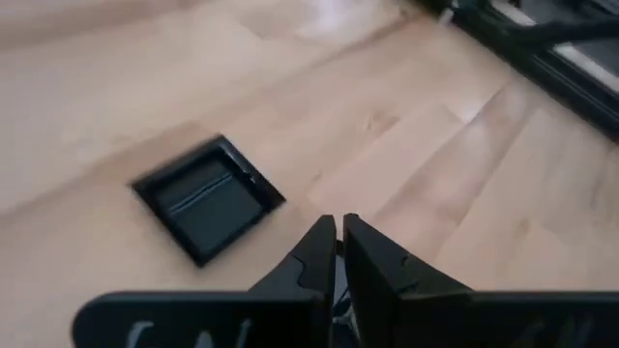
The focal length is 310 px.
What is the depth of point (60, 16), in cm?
23.6
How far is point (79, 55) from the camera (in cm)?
22.2
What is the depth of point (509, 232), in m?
0.248
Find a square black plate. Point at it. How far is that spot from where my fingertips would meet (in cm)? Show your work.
Where the fingertips would meet: at (341, 232), depth ~ 11.0 cm
Square black plate: at (207, 193), depth ~ 19.0 cm
Ahead = object depth - fingertip depth = 19.0 - 11.0 = 8.0 cm
Right of the fingertips ~ -7.4 cm
Down from the fingertips ~ -0.9 cm
Distance = sqrt(ahead**2 + right**2 + down**2) = sqrt(8.0**2 + (-7.4)**2 + (-0.9)**2) = 10.9 cm
